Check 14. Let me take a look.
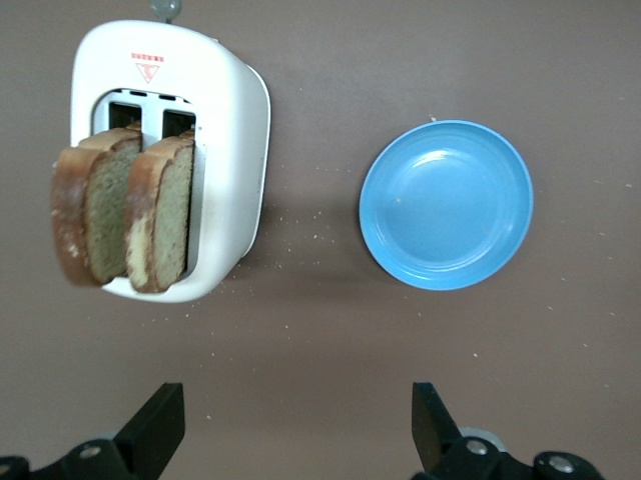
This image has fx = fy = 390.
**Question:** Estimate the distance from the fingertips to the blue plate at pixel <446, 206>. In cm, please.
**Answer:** 35.3

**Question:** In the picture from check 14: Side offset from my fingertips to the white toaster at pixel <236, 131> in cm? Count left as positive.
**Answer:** +5.9

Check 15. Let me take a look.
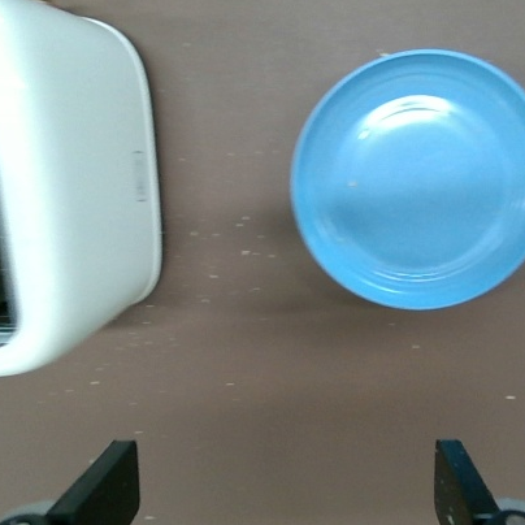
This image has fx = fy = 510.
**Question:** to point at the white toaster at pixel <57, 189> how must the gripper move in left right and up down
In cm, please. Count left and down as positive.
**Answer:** (+13.6, -9.2)

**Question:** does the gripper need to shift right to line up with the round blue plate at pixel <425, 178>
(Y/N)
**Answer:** Y

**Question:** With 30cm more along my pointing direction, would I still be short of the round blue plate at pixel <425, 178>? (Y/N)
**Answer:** N

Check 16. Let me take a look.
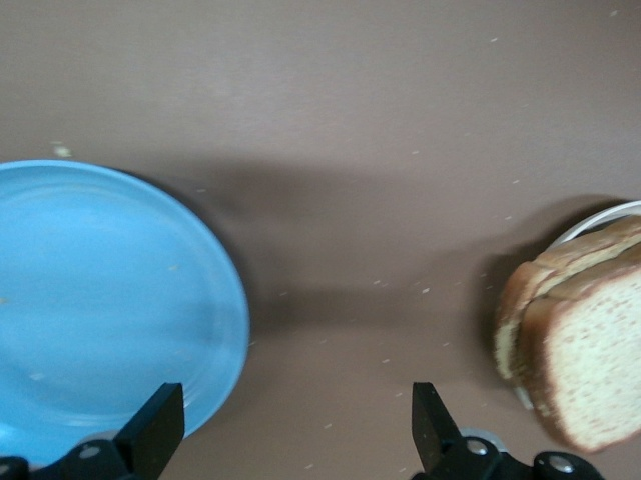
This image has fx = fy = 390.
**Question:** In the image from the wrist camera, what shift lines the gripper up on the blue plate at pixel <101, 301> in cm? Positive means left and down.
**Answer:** (+13.1, -1.9)

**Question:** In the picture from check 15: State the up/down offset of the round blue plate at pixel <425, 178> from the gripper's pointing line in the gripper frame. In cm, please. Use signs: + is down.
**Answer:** -10.6

